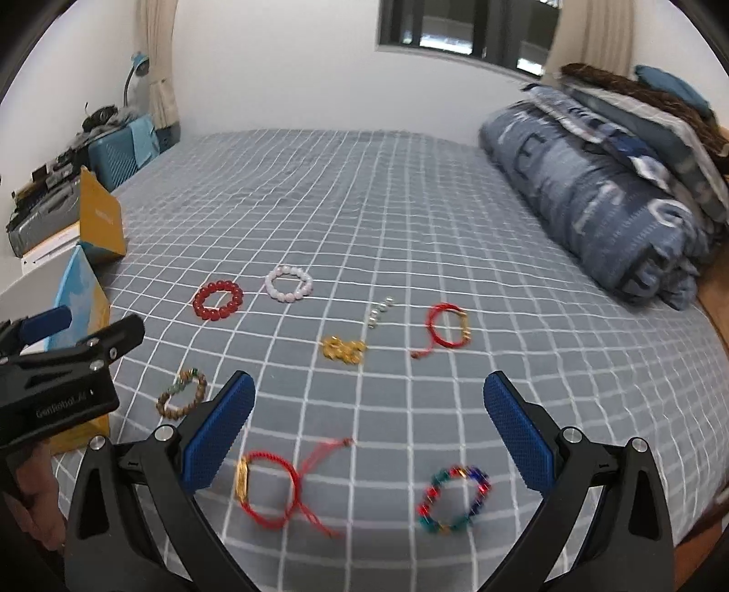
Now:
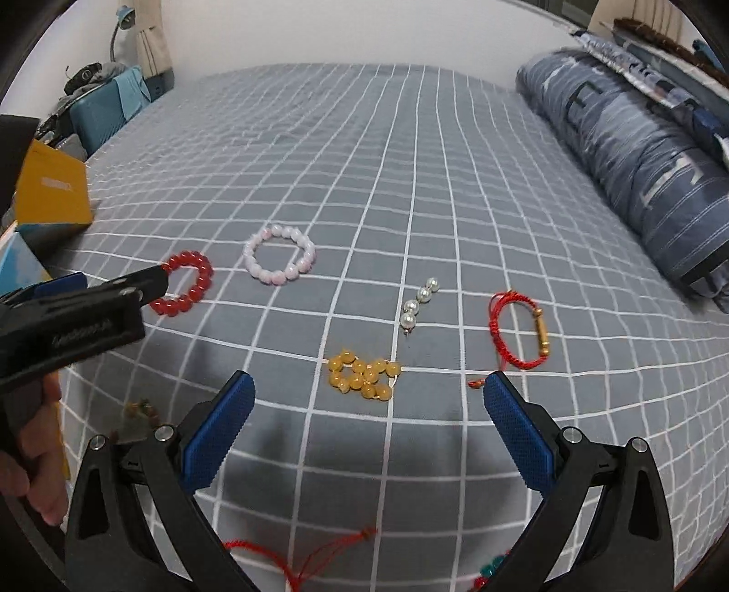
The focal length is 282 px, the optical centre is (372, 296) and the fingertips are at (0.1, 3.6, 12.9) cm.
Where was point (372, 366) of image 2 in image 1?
[349, 345]
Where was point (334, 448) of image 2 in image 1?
[325, 390]
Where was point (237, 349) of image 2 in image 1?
[264, 338]
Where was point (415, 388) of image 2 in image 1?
[377, 358]
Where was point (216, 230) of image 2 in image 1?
[241, 268]
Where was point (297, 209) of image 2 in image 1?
[298, 256]
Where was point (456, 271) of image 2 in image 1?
[407, 293]
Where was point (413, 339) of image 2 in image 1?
[376, 331]
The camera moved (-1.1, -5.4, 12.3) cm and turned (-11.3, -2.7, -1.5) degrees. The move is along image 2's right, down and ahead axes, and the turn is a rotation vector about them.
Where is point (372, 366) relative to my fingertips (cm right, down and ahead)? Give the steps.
Match in image 1: (349, 345)
Lens distortion: small
Without the rotation = (349, 345) rotated by (11.3, 2.7, 1.5) degrees = (362, 288)
Disparity in y = 288 − 366 = -78 px
Pixels from centre = 288 − 296 = -8 px
Depth = (focal length × move down − pixels from centre × move ahead) ÷ disparity = (282 × (-5.4) − (-8) × 12.3) ÷ (-78) = (-1522.8 − (-98.4)) ÷ (-78) = -1424.4 ÷ (-78) = 18.3 cm
Right of the camera = (x − centre x) × depth ÷ focal length = (372 − 372) × 18.3 ÷ 282 = 0.0 cm
Down from the camera = (y − centre y) × depth ÷ focal length = (366 − 296) × 18.3 ÷ 282 = 4.5 cm
From the fingertips = (right, down, depth) − fingertips = (0.0, 4.5, 18.3) − (0.1, 3.6, 12.9) = (-0.1, 0.9, 5.4) cm
Would closing now pinch that exact spot? no
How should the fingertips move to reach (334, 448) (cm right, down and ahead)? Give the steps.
Match in image 1: (325, 390)
Lens distortion: too large to triangulate
Depth ≈ 15.0 cm
Right of the camera ≈ -2.3 cm
Down from the camera ≈ 9.1 cm
From the fingertips = (right, down, depth) − fingertips = (-2.3, 9.1, 15.0) − (0.1, 3.6, 12.9) = (-2.4, 5.5, 2.1) cm
Would closing now pinch that exact spot? no
